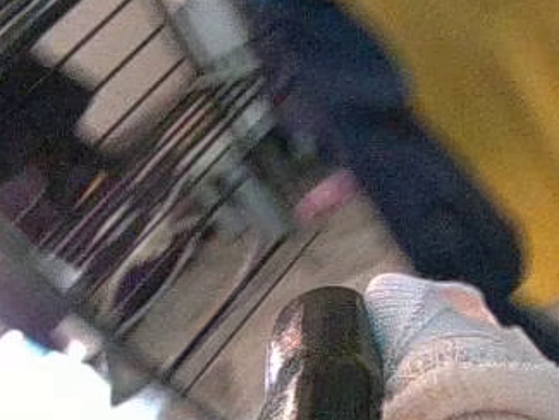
How far away does the spot at pixel (417, 360) sit from the point where this was shot? About 0.073 m
Which has more distance from the camera: the spot at pixel (482, 367) or the spot at pixel (451, 321)? The spot at pixel (451, 321)
What's the range from the camera to the spot at pixel (461, 360)? About 0.068 m
I need to know if the spot at pixel (296, 322) is closer than 0.2 m to the camera. Answer yes or no. Yes
How far is the spot at pixel (324, 401) from where the picture was taken? About 0.063 m
how far apart the spot at pixel (482, 367) and the spot at pixel (296, 322) About 0.026 m
